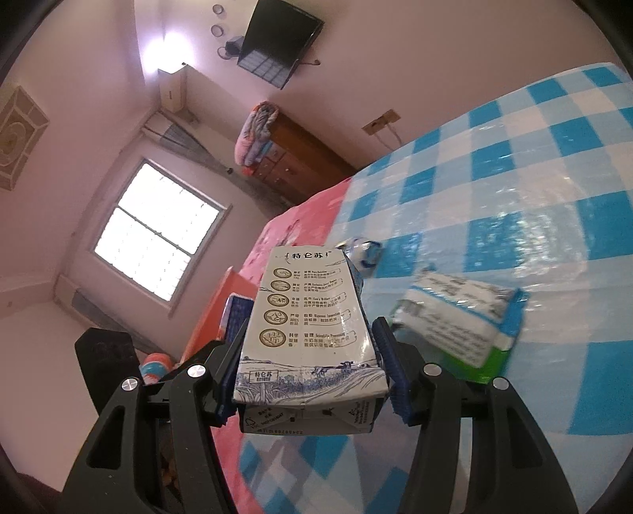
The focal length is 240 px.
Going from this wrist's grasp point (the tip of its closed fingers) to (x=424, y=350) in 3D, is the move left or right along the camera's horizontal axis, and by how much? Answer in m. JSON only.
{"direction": "right", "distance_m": 0.075}

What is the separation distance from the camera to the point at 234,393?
0.232ft

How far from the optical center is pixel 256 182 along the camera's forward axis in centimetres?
275.4

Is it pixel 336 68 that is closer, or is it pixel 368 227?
pixel 368 227

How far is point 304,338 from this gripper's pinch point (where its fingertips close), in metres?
0.034

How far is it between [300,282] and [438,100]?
5.020 ft

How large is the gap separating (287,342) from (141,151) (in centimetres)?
340.3

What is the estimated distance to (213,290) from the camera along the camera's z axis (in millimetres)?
2732

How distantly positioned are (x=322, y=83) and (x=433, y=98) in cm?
76.3

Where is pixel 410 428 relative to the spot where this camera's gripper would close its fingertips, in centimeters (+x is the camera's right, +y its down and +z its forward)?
(6.8, 8.9, 1.4)

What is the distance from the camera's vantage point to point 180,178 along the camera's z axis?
2.525 metres

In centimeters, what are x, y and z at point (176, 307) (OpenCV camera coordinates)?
(-170.3, 54.5, 254.2)

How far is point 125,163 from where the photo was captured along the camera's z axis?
85.07 inches

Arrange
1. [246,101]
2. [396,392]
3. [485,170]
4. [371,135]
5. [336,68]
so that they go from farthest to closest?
1. [246,101]
2. [371,135]
3. [336,68]
4. [485,170]
5. [396,392]

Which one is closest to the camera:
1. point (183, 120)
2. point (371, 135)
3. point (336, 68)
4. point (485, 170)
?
point (485, 170)

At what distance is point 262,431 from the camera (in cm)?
7.6

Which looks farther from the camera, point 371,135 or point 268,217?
point 268,217

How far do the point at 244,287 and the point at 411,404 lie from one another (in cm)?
35.7

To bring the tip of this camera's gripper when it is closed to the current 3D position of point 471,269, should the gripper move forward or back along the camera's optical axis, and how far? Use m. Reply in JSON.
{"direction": "forward", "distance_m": 0.047}

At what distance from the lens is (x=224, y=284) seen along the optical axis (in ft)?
1.152

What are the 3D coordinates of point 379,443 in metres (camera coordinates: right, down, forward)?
(0.050, 0.147, 0.153)

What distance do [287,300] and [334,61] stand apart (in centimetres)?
163.9

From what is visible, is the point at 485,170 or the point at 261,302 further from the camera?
the point at 485,170

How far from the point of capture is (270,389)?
0.240 ft

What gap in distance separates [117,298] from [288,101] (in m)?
2.875

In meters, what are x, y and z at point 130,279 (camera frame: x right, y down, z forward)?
(-2.290, 0.216, 2.317)

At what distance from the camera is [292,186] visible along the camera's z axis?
245.4cm
